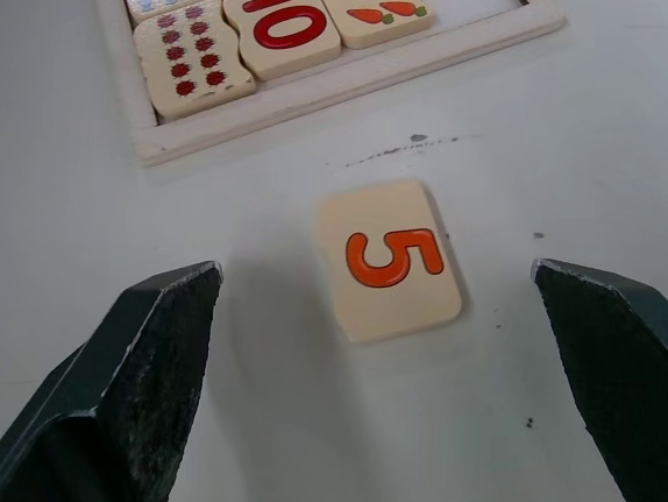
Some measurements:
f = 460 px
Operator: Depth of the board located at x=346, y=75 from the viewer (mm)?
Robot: 123 millimeters
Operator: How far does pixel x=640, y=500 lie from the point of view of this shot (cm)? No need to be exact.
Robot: 7 centimeters
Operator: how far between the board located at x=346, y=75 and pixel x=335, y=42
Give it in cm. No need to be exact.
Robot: 1 centimeter
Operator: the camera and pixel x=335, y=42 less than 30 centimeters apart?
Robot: yes
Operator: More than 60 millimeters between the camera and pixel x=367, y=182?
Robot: yes
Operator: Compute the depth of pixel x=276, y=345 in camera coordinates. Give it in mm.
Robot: 100 millimeters
